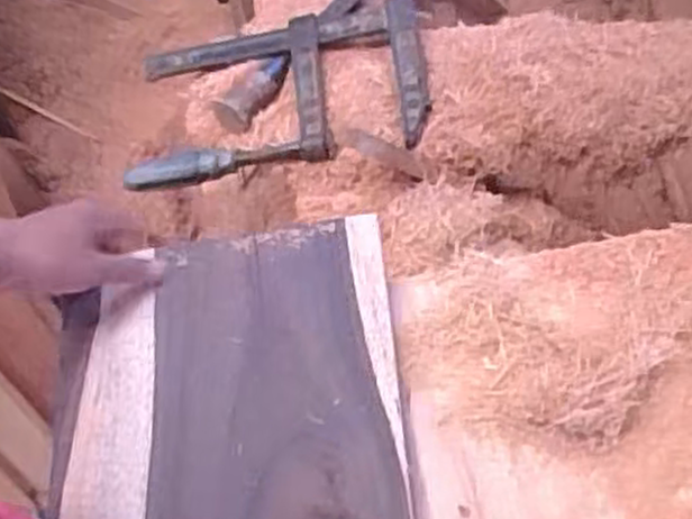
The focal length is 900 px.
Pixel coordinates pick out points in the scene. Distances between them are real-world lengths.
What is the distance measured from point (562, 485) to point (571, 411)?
0.170ft

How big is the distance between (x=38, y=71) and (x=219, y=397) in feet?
4.976

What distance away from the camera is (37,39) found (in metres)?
1.959

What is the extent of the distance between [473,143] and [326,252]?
27.3 cm

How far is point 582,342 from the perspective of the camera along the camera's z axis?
65.2 centimetres

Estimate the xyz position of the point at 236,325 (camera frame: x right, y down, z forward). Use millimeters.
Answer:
(-82, 49, 678)

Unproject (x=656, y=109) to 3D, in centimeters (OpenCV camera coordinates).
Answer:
(30.7, -14.8, 88.4)

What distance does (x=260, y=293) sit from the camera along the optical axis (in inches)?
27.05

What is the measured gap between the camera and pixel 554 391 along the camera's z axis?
24.65 inches

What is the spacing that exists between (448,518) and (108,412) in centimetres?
25.6

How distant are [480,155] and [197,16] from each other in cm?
115.9

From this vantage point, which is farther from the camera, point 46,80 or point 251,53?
point 46,80

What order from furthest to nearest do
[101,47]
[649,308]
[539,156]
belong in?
[101,47], [539,156], [649,308]

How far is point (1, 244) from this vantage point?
1.938 feet

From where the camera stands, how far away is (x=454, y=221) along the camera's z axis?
840mm

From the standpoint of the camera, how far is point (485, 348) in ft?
2.184

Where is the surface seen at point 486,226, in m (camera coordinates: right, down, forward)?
(0.135, -0.032, 0.860)

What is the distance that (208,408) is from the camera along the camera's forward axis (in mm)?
651

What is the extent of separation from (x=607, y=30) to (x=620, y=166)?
6.06 inches

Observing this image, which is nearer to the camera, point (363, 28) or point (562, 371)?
point (562, 371)

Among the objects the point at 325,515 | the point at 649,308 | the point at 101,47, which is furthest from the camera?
the point at 101,47

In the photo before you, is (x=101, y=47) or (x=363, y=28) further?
(x=101, y=47)

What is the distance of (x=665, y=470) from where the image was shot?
618 millimetres
